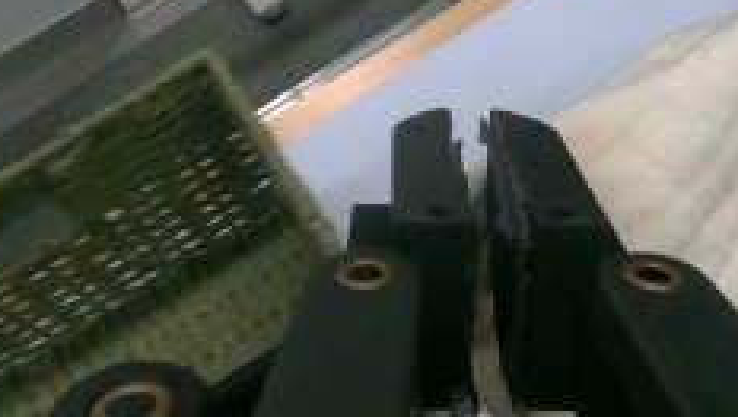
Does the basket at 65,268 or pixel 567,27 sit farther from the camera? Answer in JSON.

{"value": "pixel 567,27"}

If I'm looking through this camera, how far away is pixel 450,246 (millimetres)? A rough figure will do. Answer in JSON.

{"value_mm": 84}

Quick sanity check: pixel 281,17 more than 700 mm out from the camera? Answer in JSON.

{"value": true}

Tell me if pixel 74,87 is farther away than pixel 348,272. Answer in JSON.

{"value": true}

